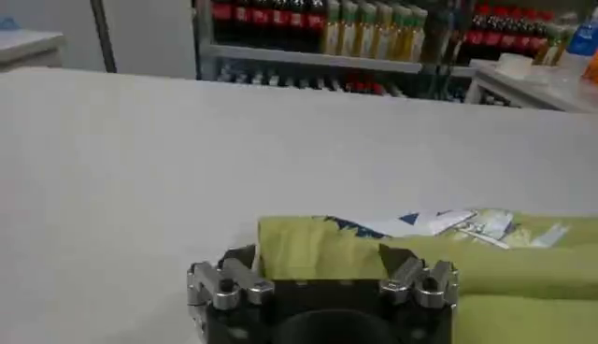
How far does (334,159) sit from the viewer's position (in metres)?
0.390

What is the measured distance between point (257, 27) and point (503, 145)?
3.371 ft

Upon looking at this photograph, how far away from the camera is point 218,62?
4.961ft

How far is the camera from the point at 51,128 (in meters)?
0.384

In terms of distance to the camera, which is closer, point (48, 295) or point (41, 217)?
point (48, 295)

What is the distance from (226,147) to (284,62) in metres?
1.165

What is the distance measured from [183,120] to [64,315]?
307mm

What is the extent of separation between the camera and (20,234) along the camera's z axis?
0.236 m

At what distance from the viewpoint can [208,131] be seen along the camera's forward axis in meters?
0.421

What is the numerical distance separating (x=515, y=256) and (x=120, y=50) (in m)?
2.041

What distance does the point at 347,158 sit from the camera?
0.395 m

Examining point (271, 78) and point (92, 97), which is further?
point (271, 78)

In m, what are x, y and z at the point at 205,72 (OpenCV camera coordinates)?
(-0.375, -0.409, 1.216)

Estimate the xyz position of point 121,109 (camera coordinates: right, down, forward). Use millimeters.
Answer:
(-262, -97, 451)

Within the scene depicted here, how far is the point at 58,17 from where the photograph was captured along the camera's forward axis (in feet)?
5.312

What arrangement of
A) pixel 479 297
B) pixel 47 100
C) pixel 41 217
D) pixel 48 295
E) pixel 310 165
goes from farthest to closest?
pixel 47 100 → pixel 310 165 → pixel 41 217 → pixel 479 297 → pixel 48 295

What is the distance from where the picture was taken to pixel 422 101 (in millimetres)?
626

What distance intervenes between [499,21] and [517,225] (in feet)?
4.480

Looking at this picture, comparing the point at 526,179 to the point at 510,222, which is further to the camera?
the point at 526,179

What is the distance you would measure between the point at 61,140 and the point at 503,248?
477 millimetres

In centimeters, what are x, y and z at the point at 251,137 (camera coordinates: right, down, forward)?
(-6.5, -5.2, 41.8)

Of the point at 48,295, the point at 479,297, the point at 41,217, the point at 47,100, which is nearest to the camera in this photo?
the point at 48,295

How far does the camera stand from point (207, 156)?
36.5cm
